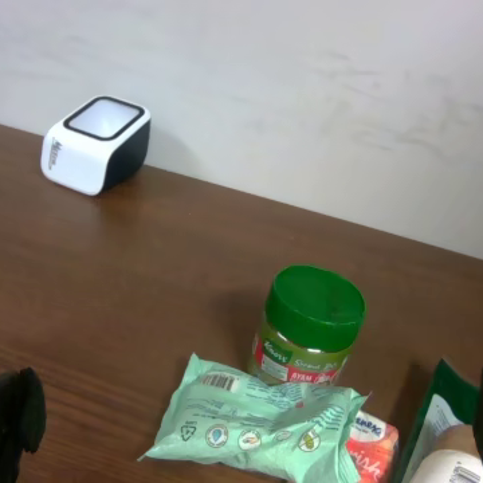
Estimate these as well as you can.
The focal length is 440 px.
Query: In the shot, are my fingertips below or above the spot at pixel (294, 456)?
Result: above
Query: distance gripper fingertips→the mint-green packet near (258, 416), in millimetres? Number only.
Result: 179
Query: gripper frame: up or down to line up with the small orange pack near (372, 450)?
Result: down
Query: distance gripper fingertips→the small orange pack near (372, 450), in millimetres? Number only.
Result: 215
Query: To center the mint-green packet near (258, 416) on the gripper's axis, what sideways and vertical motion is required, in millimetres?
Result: 6 right / 132 down
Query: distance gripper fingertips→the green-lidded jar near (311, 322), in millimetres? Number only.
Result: 180
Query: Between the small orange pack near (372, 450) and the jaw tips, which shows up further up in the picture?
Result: the jaw tips
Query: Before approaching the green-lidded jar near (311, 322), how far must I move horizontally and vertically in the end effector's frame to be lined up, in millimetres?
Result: 39 right / 87 down
